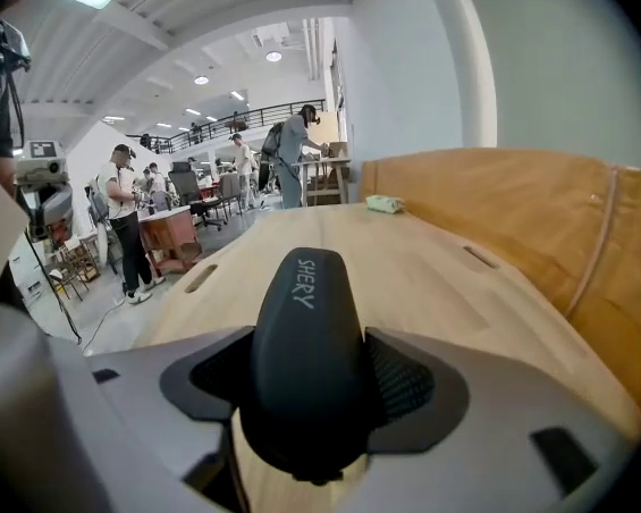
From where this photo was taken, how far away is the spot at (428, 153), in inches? The depth is 21.5 inches.
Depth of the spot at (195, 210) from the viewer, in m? Estimated at 1.963 meters.
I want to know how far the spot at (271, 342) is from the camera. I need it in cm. It's 8.7 centimeters away.
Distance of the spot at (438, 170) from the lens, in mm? Close to 507 millimeters.
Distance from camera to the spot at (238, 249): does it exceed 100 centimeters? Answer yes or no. no
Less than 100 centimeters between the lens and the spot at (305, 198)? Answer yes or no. no
